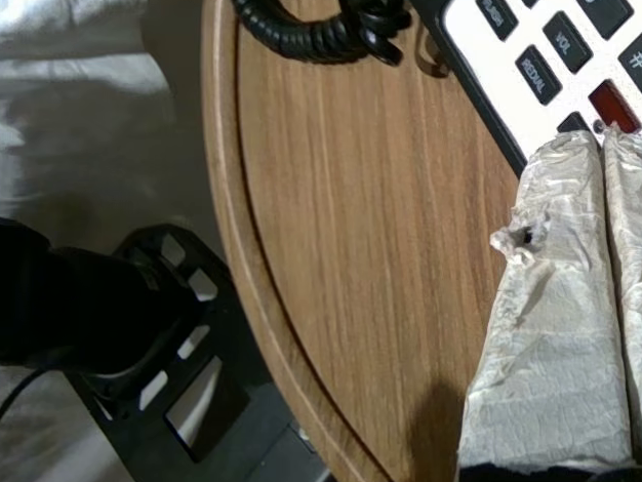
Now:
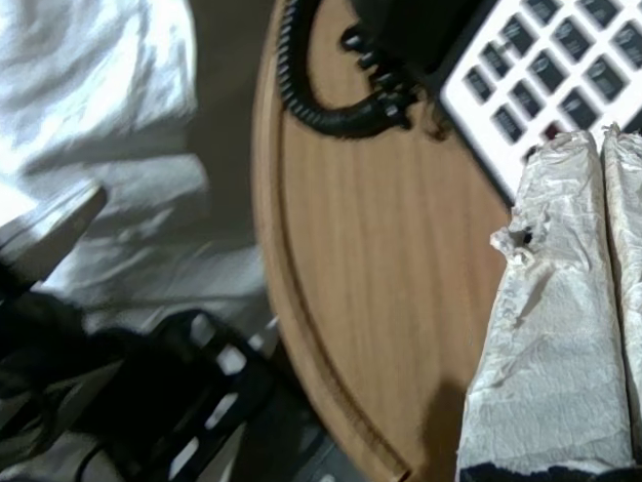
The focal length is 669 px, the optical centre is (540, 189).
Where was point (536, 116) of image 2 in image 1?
[581, 68]
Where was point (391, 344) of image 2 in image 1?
[371, 328]
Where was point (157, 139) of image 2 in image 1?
[103, 35]
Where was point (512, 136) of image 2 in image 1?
[539, 94]
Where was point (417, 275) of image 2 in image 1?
[405, 248]
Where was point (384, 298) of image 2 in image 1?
[363, 271]
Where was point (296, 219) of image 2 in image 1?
[257, 158]
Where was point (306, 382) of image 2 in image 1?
[268, 361]
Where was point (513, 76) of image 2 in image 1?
[547, 5]
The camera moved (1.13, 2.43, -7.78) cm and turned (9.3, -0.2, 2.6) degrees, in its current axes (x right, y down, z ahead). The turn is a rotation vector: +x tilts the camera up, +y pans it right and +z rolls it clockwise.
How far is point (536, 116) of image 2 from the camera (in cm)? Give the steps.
In image 1: (581, 68)
Lens distortion: small
Without the rotation = (581, 68) rotated by (-9.3, 0.2, -2.6) degrees = (580, 176)
Shift in y = 176 - 116 = 60 px
Pixels from centre = 176 - 189 = -13 px
Depth = (focal length * move down - pixels from centre * move ahead) / shift = (669 * 2.43 - (-13) * (-7.78)) / 60 = (1625.67 - 101.14) / 60 = 1524.53 / 60 = 25.4 cm
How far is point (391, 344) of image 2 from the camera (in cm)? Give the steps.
In image 1: (371, 328)
Lens distortion: small
Without the rotation = (371, 328) rotated by (-9.3, 0.2, -2.6) degrees = (374, 454)
Shift in y = 454 - 344 = 110 px
Pixels from centre = 454 - 189 = 265 px
Depth = (focal length * move down - pixels from centre * move ahead) / shift = (669 * 2.43 - 265 * (-7.78)) / 110 = (1625.67 - (-2061.7)) / 110 = 3687.37 / 110 = 33.5 cm
